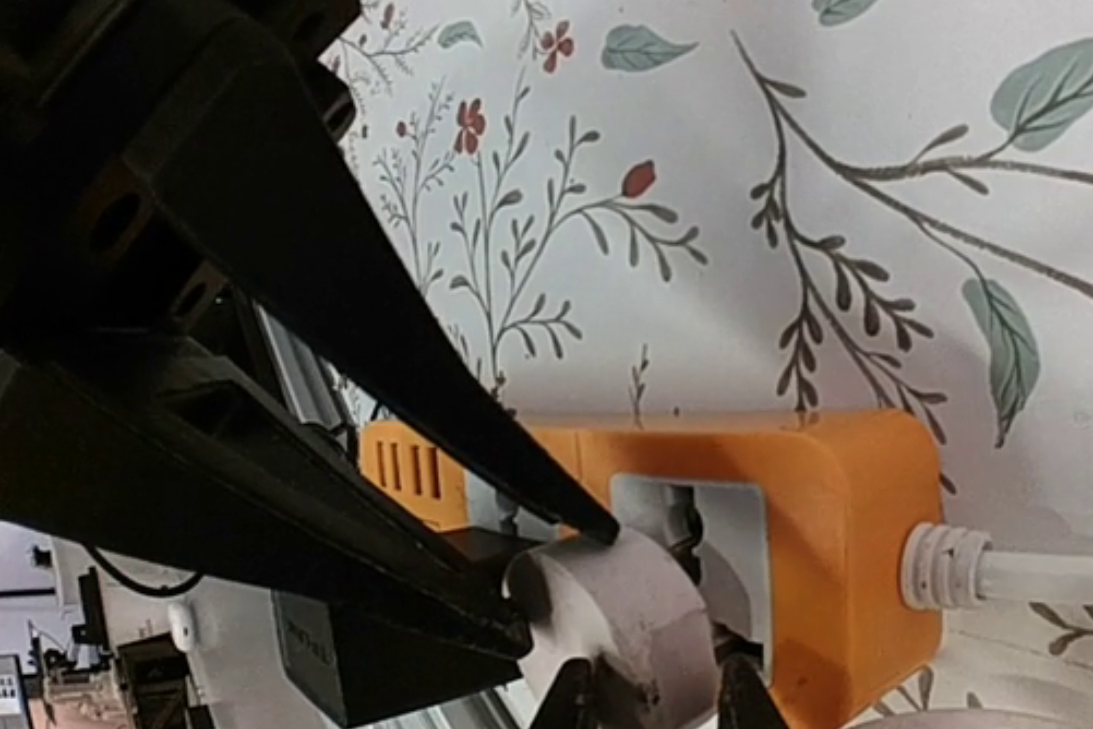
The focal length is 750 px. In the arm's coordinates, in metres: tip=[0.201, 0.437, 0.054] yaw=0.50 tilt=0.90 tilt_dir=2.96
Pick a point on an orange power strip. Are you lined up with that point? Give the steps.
Orange power strip: at (838, 505)
Going straight down, the gripper lands at: (664, 687)
Error right in the image ≈ 0.017 m
Error up in the image ≈ 0.025 m
Image right, in the arm's axes = (cos(yaw), sin(yaw)) = (cos(0.50), sin(0.50)) = (0.878, 0.479)
Image up, in the arm's axes = (-sin(yaw), cos(yaw)) = (-0.479, 0.878)
Move = error right × image right + error up × image up = 0.017 × (0.878, 0.479) + 0.025 × (-0.479, 0.878) = (0.003, 0.030) m
Target = tip + move = (0.201, 0.437) + (0.003, 0.030) = (0.204, 0.467) m
Distance to move = √(0.003² + 0.030²) = 0.030 m
Lined up (within 0.02 m)? 0.030 ≥ 0.02, so no
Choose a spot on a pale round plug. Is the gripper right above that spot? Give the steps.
Pale round plug: at (635, 618)
Going straight down, the gripper lands at: (664, 687)
Error right in the image ≈ 0.000 m
Error up in the image ≈ 0.012 m
Image right, in the arm's axes = (cos(yaw), sin(yaw)) = (cos(0.50), sin(0.50)) = (0.878, 0.479)
Image up, in the arm's axes = (-sin(yaw), cos(yaw)) = (-0.479, 0.878)
Move = error right × image right + error up × image up = 0.000 × (0.878, 0.479) + 0.012 × (-0.479, 0.878) = (-0.006, 0.011) m
Target = tip + move = (0.201, 0.437) + (-0.006, 0.011) = (0.195, 0.448) m
Distance to move = √((-0.006)² + 0.011²) = 0.013 m
Lined up (within 0.02 m)? 0.013 < 0.02, so yes
